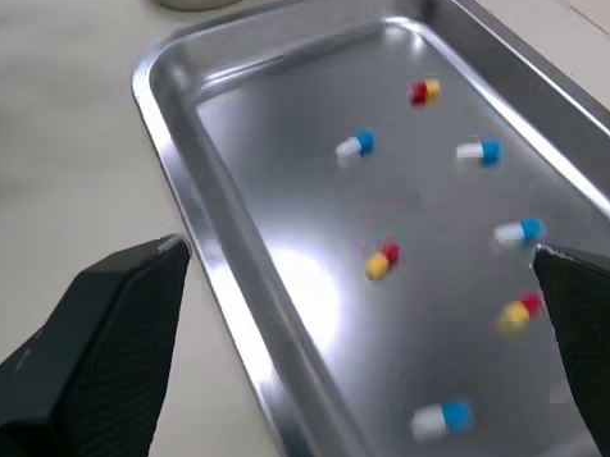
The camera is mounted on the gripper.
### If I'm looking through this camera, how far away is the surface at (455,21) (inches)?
Its depth is about 12.1 in.

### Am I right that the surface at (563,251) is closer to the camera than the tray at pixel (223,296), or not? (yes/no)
yes

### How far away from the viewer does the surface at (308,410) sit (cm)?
19.5 cm or so.

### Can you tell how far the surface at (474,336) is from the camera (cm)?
Its depth is about 20.9 cm.

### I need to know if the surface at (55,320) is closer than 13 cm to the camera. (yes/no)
yes

